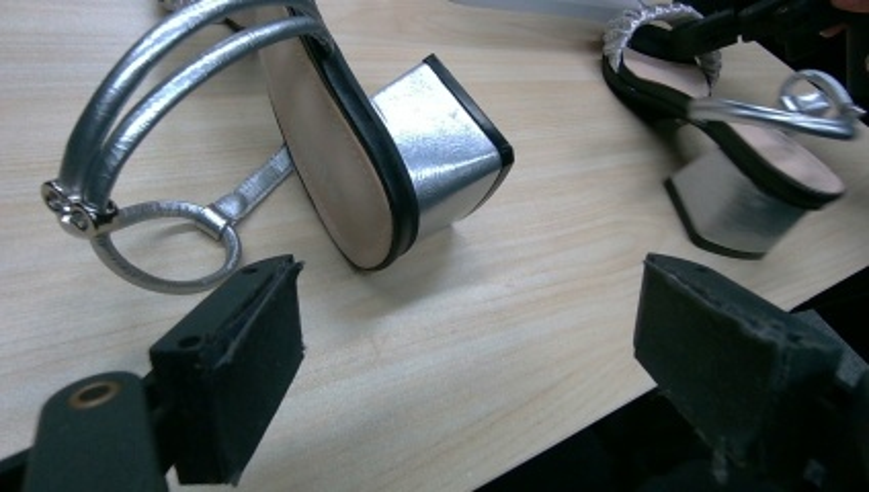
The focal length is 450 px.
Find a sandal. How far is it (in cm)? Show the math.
Position in the image: (400, 156)
Opposite edges: (68, 146), (509, 146)
Apparent size = 509 − 68 = 441 px
Actual size ≈ 11.8 cm
Distance from the camera = focal length × actual size ÷ apparent size = 450 × 11.8 ÷ 441 = 12.0 cm
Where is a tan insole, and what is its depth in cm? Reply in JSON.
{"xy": [785, 154], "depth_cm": 23.2}
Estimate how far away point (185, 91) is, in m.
0.096
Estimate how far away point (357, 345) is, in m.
0.146
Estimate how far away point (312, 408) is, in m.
0.130
